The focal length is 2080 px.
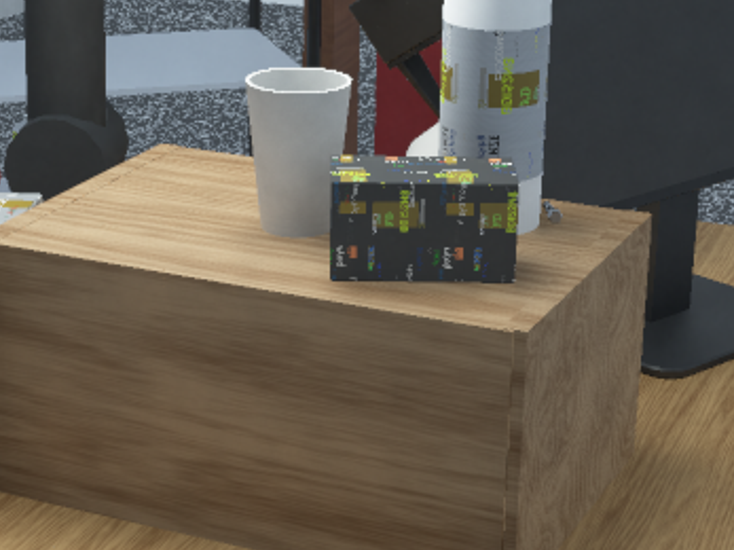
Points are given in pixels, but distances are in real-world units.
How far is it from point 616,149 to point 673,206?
12.0 centimetres

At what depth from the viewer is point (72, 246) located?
4.796 ft

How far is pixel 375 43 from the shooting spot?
6.275 feet

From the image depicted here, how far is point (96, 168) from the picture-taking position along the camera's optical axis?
1.879 meters

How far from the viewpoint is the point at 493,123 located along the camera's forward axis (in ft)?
4.833

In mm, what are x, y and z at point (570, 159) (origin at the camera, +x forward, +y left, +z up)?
(1718, -166, 94)

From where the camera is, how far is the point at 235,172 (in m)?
1.641

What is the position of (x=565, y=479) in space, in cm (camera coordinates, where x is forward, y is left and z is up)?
(145.6, -13.9, -14.3)

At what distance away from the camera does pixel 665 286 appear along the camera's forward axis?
187.3 centimetres

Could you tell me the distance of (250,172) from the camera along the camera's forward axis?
164.2 centimetres

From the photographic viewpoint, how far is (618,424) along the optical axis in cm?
156.6

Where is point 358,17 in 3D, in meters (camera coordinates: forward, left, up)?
(1.910, 0.008, 0.235)

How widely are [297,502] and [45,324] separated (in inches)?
8.72

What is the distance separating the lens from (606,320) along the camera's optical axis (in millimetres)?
1487
